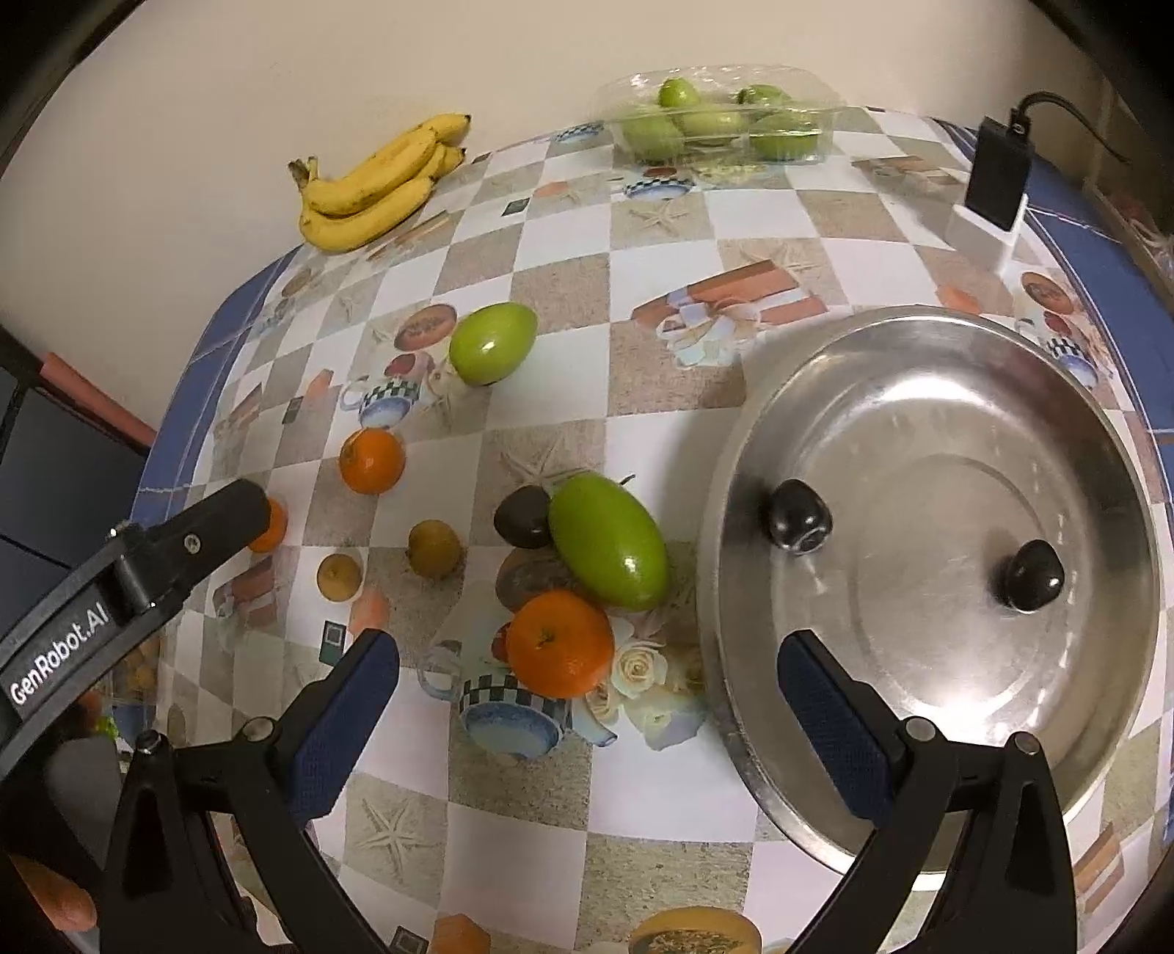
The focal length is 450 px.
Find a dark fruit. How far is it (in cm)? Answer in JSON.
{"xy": [522, 515], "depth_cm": 18.6}
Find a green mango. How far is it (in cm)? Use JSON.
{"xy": [608, 541], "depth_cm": 15.7}
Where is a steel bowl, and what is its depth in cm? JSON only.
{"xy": [953, 410], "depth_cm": 15.5}
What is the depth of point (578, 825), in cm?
14.9
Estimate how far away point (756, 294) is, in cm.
21.0
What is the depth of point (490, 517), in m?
0.212
